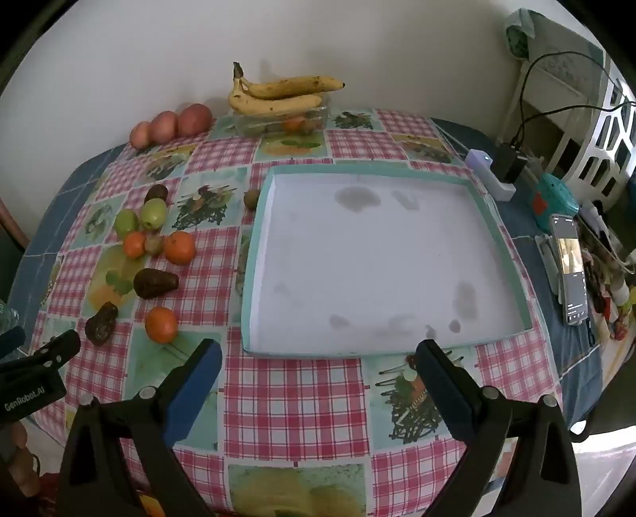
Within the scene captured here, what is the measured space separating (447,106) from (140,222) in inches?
27.72

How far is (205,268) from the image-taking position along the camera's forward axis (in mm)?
257

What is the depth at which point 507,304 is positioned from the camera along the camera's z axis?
22.6cm

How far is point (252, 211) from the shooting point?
0.300 m

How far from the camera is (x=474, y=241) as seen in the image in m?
0.274

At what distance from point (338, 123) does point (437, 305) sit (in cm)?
40.6

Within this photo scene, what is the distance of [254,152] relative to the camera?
362 millimetres

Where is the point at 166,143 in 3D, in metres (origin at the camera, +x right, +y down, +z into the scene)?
(-0.349, -0.300, 0.427)

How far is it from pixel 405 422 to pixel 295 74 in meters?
0.632

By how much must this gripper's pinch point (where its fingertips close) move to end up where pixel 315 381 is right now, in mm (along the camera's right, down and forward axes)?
(-2, 57, 68)

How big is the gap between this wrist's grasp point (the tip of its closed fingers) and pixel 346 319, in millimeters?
99

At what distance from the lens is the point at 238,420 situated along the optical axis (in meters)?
0.176

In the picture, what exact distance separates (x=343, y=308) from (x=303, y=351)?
0.056 m

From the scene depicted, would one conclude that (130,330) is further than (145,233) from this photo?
No

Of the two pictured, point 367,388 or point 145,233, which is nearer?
point 367,388

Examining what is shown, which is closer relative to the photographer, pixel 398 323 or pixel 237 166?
pixel 398 323

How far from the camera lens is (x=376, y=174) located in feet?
1.008

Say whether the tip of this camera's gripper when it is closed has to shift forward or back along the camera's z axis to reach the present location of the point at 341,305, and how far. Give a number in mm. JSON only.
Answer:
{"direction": "forward", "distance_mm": 102}

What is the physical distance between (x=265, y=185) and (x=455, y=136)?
0.468 metres

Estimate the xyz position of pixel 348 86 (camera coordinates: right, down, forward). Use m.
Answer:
(0.071, -0.428, 0.437)

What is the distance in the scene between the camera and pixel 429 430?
169mm

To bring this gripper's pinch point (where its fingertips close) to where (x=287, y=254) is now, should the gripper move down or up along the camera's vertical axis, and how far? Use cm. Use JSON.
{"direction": "up", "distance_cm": 5.6}

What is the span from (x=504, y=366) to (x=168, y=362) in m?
0.354

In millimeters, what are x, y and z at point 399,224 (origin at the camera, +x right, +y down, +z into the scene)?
(101, -60, 284)

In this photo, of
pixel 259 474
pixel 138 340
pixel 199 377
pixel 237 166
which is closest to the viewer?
pixel 199 377

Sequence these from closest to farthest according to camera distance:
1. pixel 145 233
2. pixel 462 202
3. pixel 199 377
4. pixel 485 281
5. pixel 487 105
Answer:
pixel 199 377 < pixel 485 281 < pixel 145 233 < pixel 462 202 < pixel 487 105

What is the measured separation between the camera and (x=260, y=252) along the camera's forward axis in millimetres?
257
